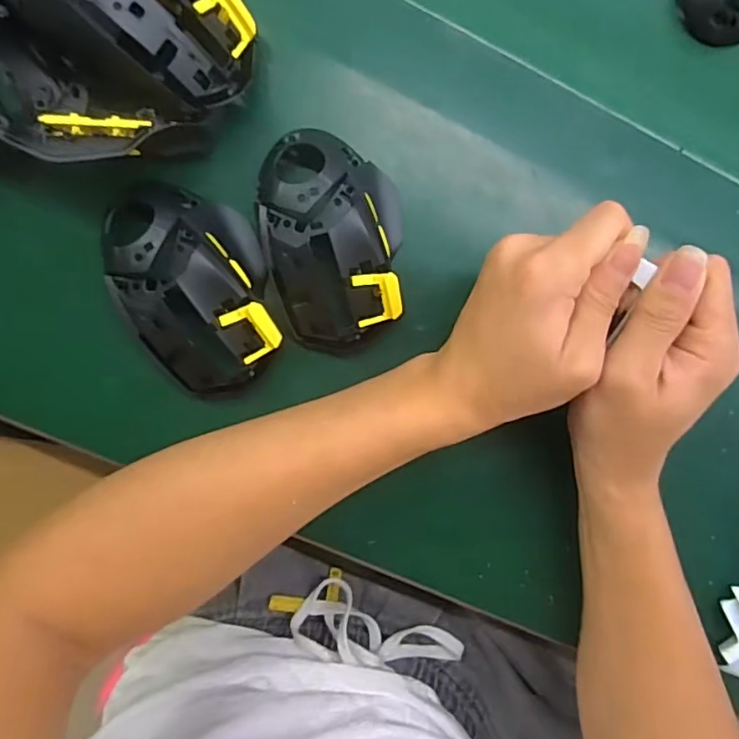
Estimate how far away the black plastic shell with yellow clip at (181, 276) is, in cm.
29.2
